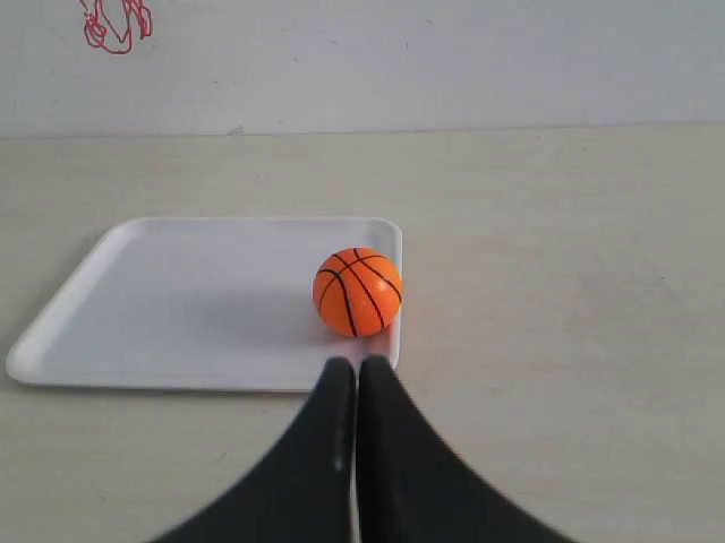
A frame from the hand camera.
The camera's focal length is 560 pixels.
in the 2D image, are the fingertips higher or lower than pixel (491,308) In the 2D image, the fingertips appear lower than pixel (491,308).
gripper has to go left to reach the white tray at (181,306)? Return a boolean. true
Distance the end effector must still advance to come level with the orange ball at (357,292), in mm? 216 millimeters along the approach axis.
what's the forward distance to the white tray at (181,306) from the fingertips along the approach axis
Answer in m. 0.284 meters or so.
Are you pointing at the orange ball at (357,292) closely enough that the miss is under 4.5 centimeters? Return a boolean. false
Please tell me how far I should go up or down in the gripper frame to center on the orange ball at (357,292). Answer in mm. Go 76 millimeters down.
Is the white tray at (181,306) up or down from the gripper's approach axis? It's down.
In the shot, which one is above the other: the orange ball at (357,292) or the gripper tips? In the shot, the orange ball at (357,292) is above the gripper tips.
